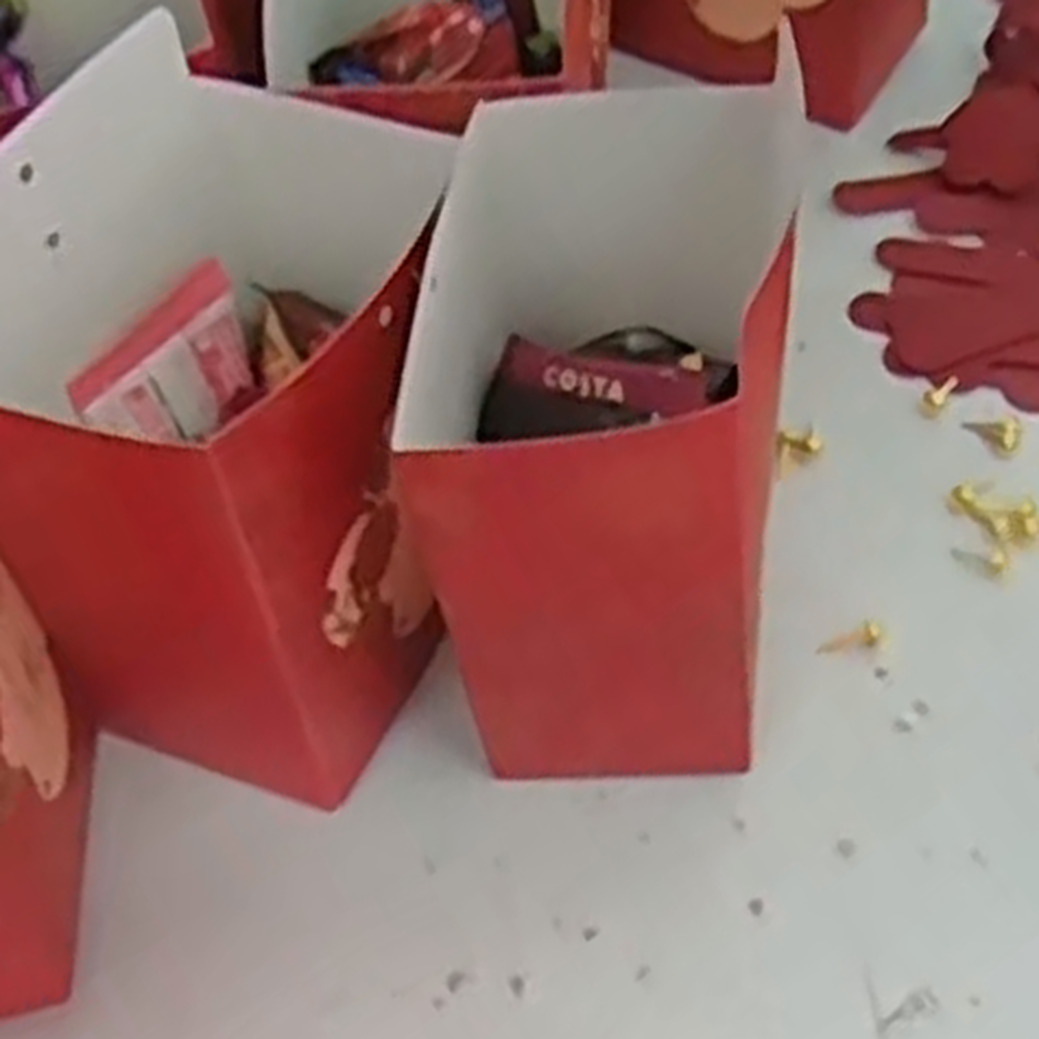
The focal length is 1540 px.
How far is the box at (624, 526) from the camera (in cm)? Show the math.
Endpoints: (620, 88), (553, 778)
Real span ≈ 16.3 cm
Apparent span = sqrt((620 - 553)^2 + (778 - 88)^2) = 693 px
Depth = focal length * real span / apparent span = 1540 * 16.3 / 693 = 36.2 cm
